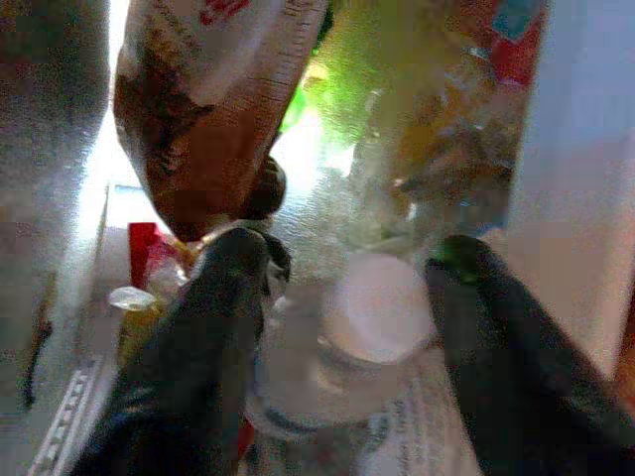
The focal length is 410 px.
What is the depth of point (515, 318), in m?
0.068
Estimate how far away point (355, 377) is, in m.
0.106
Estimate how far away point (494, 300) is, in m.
0.073
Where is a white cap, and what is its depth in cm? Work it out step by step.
Location: (378, 319)
Edge pixels: (380, 254), (380, 362)
Size in pixels = 362 - 254 = 108 px
Real size ~ 2.6 cm
Distance from the camera = focal length * real size / size in pixels = 410 * 2.6 / 108 = 9.9 cm
